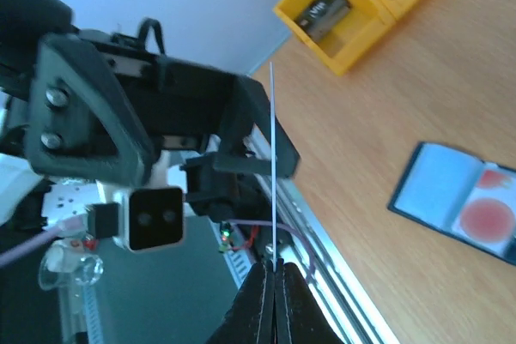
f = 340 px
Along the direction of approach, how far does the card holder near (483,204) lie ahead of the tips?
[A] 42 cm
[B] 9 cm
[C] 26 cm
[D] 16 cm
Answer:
[C]
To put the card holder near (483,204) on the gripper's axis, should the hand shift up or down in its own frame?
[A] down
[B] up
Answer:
[A]
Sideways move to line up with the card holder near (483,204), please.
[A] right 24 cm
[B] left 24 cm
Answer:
[A]
